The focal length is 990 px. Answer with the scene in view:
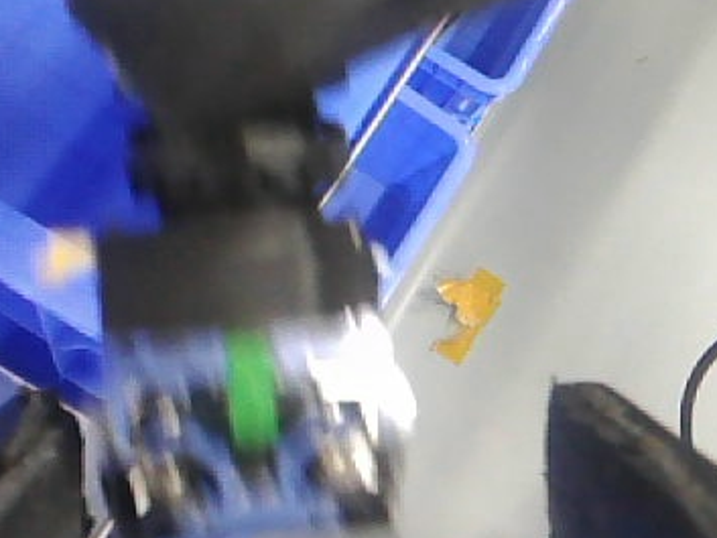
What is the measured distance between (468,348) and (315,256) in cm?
109.0

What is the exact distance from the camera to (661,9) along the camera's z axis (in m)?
1.430

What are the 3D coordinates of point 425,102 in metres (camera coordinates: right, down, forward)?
(0.060, -0.149, 0.885)

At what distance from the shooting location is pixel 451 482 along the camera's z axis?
3.859 ft

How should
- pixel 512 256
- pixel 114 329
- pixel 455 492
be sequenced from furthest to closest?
pixel 512 256
pixel 455 492
pixel 114 329

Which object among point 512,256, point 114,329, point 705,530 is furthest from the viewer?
point 512,256

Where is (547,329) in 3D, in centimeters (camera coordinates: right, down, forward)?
(23.3, 7.5, 125.1)

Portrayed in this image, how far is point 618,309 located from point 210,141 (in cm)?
118.5

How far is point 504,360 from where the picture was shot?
1.233 m

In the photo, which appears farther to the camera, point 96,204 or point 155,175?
point 96,204

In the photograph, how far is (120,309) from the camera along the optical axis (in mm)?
141

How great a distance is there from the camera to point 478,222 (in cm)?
128.7

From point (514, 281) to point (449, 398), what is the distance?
176 mm

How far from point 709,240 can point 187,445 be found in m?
1.259

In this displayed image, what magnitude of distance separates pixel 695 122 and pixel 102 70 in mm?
1123

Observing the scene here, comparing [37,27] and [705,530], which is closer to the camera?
[705,530]

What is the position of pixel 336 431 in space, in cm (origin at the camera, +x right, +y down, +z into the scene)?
(-0.4, 2.5, 15.6)

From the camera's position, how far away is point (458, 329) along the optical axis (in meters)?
1.233

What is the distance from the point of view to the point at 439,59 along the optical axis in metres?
0.896

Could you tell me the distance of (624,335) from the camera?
1.259 metres

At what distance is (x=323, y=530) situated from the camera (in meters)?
0.166

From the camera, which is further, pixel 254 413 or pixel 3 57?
pixel 3 57
